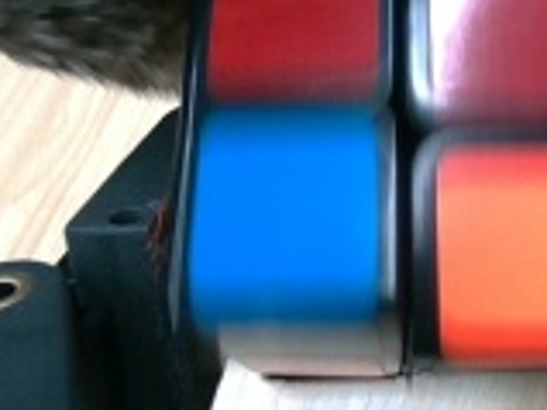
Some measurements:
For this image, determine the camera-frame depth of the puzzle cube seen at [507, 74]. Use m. 0.070 m.
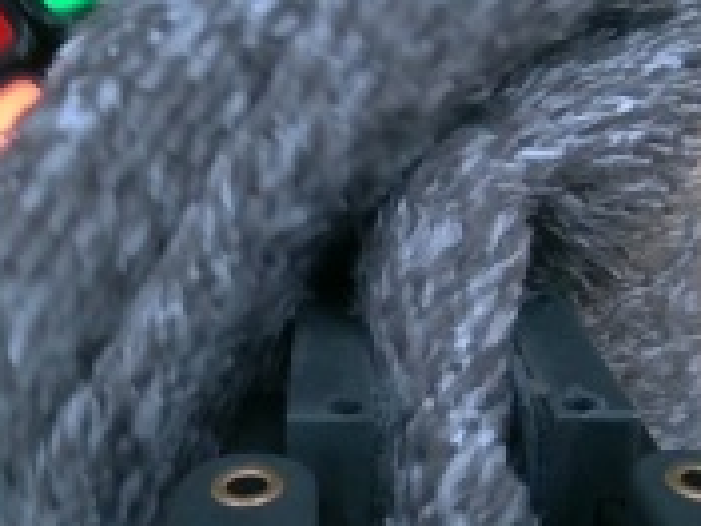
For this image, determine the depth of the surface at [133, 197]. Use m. 0.080 m.
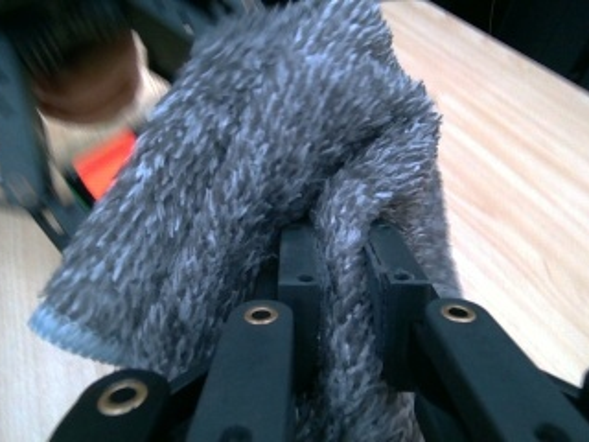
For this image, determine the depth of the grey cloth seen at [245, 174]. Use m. 0.085 m.
